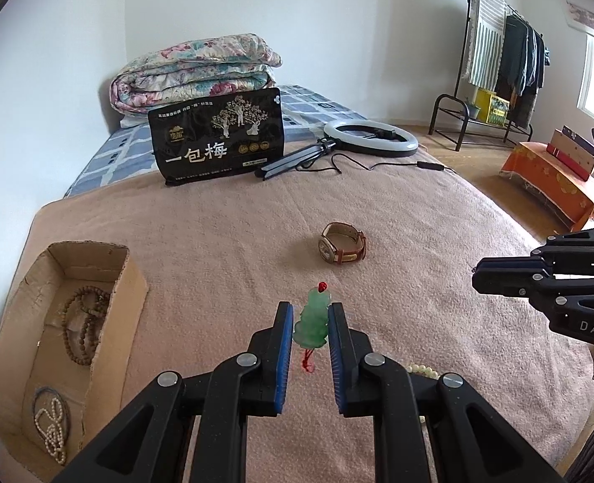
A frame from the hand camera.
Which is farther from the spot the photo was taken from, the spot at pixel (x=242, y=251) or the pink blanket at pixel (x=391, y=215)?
pink blanket at pixel (x=391, y=215)

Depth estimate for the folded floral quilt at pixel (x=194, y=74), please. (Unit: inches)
33.3

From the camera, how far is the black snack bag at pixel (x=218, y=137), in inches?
16.4

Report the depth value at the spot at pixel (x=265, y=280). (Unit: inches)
11.2

